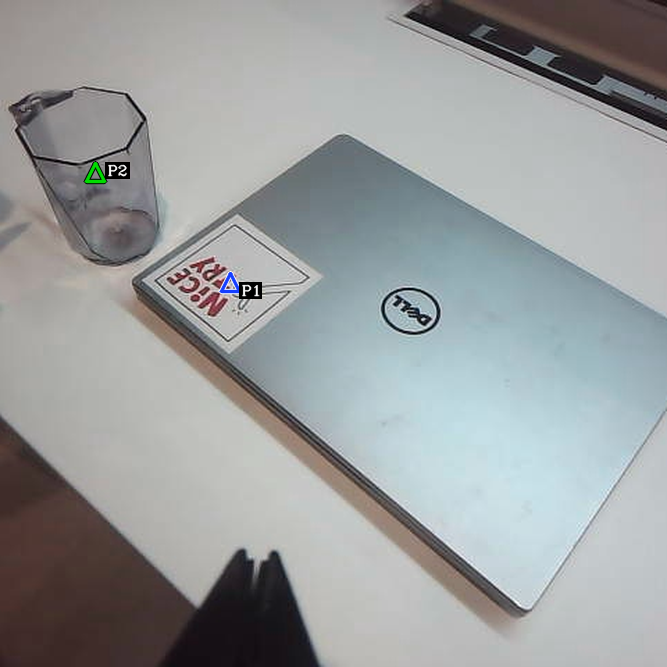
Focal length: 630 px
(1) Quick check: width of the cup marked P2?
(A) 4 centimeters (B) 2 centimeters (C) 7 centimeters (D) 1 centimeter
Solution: (C) 7 centimeters
